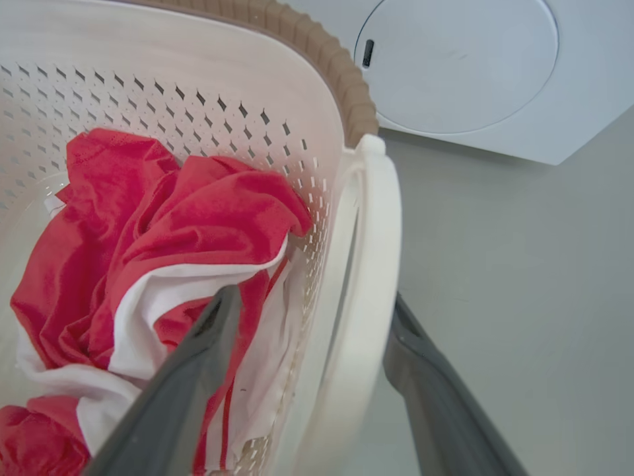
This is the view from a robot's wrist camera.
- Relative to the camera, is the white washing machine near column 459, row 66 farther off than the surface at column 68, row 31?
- yes
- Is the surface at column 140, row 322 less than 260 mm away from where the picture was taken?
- yes
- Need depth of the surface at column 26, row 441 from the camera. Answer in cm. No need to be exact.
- 12 cm
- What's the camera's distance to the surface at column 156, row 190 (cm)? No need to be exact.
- 18 cm
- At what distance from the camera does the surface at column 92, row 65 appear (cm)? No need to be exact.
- 17 cm
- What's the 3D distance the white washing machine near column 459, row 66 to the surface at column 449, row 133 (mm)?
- 57 mm
